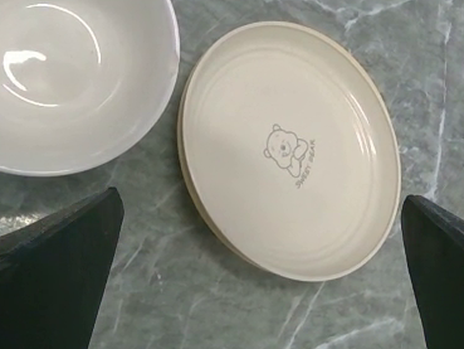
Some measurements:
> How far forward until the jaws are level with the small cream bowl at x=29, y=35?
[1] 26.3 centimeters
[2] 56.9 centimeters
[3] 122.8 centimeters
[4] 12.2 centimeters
4
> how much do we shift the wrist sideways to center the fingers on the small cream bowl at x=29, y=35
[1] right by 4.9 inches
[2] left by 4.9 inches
2
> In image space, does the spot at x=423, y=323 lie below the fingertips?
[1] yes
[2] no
1
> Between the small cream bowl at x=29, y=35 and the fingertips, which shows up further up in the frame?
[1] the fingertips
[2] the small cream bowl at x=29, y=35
2
